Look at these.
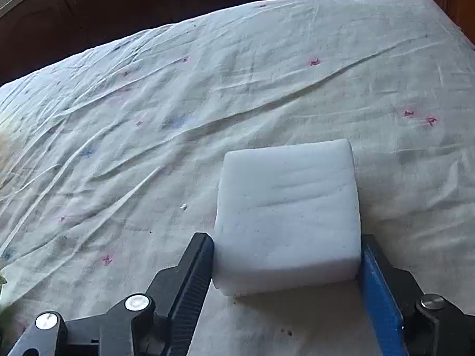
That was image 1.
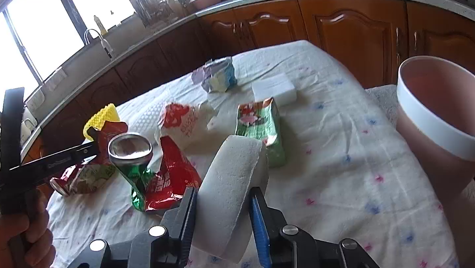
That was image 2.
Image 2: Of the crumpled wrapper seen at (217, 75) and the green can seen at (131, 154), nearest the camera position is the green can.
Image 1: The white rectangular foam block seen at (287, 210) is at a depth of 12.2 cm.
